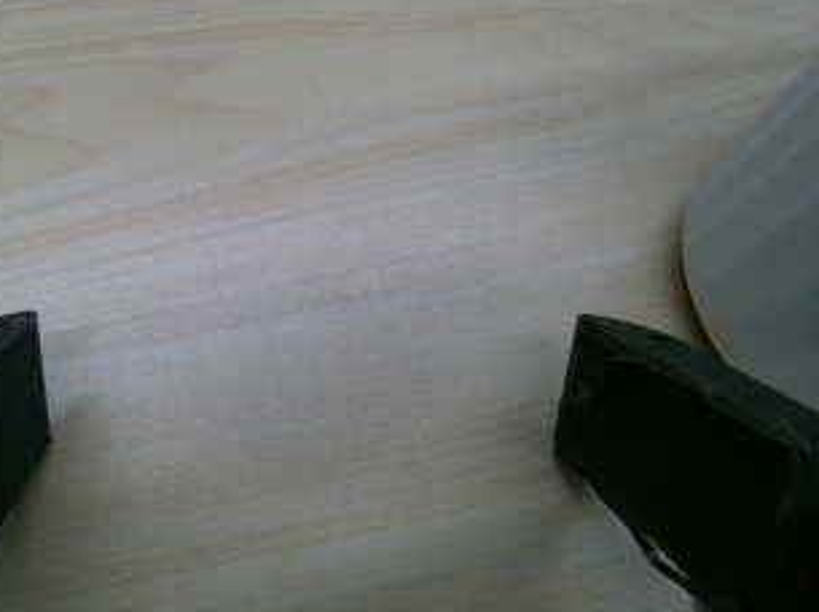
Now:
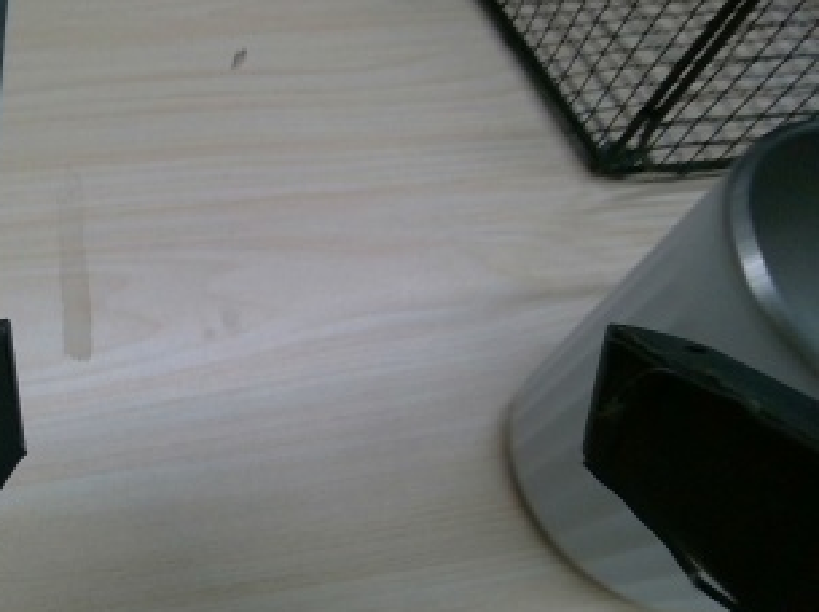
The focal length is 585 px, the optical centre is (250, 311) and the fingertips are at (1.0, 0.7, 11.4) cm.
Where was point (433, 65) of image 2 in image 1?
out of view
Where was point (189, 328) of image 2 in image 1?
[144, 151]
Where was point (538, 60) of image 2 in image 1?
out of view
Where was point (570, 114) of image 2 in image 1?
out of view
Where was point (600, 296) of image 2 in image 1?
[784, 69]
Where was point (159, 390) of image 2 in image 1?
[100, 240]
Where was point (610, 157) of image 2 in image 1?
out of view
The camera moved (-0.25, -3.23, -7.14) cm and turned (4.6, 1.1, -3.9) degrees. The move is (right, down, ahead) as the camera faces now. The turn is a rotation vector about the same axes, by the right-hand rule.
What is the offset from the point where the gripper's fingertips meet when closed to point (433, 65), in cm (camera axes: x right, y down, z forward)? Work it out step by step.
Match in image 1: out of view, so can't triangulate
Estimated depth ≈ 28.7 cm
Right of the camera ≈ 9.1 cm
Down from the camera ≈ -12.2 cm
From the fingertips = (right, down, depth) - fingertips = (9.1, -12.2, 28.7) - (1.0, 0.7, 11.4) = (8.1, -12.9, 17.3) cm
Between the fingers? no
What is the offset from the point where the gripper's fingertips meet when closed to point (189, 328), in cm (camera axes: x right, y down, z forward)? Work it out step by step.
Match in image 1: (144, 151)
Lens distortion: small
With the camera's turn undone = (144, 151) rotated by (-4.6, -1.1, 3.9) degrees = (144, 193)
Parallax in y = 193 - 328 = -135 px
Pixels from centre = 193 - 311 = -118 px
Depth = (focal length × move down - pixels from centre × move ahead) / parallax = (585 × (-3.23) - (-118) × (-7.14)) / (-135) = (-1889.55 - 842.52) / (-135) = -2732.07 / (-135) = 20.2 cm
Right of the camera = (x - centre x) × depth / focal length = (189 - 250) × 20.2 / 585 = -2.1 cm
Down from the camera = (y - centre y) × depth / focal length = (328 - 311) × 20.2 / 585 = 0.6 cm
From the fingertips = (right, down, depth) - fingertips = (-2.1, 0.6, 20.2) - (1.0, 0.7, 11.4) = (-3.1, -0.1, 8.8) cm
Between the fingers? no
